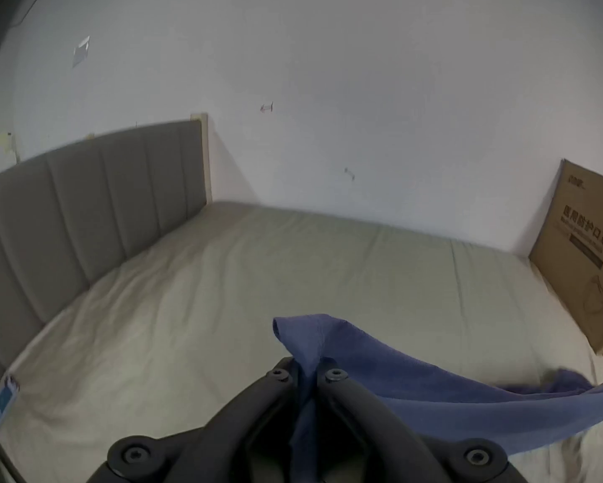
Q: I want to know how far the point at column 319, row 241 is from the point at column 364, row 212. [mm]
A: 287 millimetres
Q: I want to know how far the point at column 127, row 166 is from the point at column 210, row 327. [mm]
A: 508 millimetres
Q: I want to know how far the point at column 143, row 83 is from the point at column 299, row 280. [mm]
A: 1190 millimetres
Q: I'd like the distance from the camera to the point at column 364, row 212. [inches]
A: 35.7 inches
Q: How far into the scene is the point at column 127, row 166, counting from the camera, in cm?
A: 53.3 centimetres
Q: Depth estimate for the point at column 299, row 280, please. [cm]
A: 54.8 centimetres
